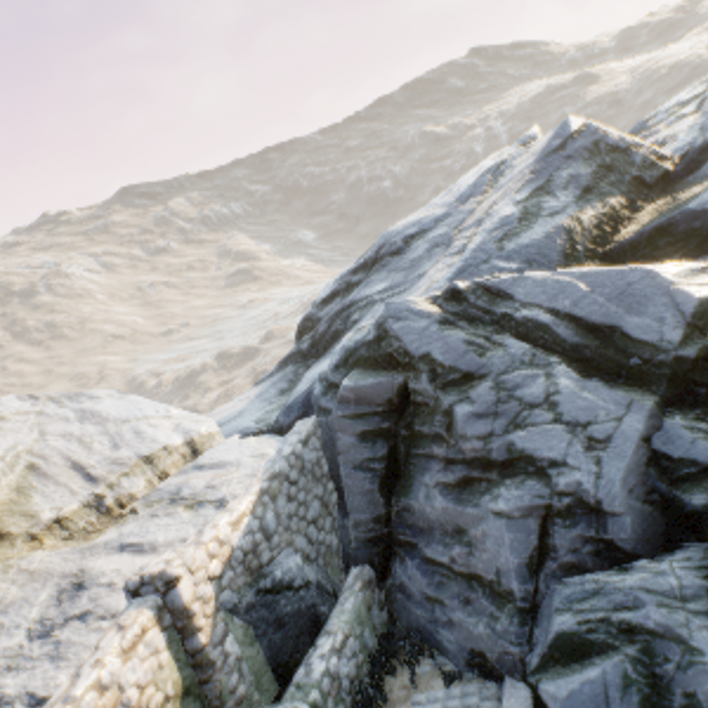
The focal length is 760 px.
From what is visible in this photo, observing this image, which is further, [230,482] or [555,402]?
[230,482]

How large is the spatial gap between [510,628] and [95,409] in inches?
525

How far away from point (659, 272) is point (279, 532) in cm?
695

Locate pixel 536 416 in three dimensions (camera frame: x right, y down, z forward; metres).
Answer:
(2.41, 0.81, 9.95)

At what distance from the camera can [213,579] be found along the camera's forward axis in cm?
975

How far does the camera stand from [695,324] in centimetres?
1044

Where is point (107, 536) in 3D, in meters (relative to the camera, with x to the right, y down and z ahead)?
(-4.35, 3.21, 13.48)

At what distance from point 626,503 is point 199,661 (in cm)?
529

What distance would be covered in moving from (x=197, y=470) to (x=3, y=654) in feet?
18.1

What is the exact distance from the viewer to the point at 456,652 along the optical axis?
34.5ft

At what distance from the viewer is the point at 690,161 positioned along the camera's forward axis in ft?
61.1

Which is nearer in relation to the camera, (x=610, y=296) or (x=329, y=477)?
(x=610, y=296)

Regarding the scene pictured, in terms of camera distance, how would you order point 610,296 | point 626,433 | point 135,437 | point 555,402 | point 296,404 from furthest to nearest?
point 135,437
point 296,404
point 610,296
point 555,402
point 626,433

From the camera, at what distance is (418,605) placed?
38.0 feet

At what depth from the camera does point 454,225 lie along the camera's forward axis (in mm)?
18283

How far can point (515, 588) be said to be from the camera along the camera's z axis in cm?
956

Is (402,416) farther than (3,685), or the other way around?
(402,416)

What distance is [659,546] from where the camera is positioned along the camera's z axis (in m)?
9.19

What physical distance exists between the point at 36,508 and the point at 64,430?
354 cm

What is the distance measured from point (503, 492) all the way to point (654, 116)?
59.2 ft

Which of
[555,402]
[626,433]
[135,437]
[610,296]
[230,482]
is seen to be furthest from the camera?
[135,437]

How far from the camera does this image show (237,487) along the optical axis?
13.8m

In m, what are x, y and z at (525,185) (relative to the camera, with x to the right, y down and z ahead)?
(3.82, -3.78, 16.69)
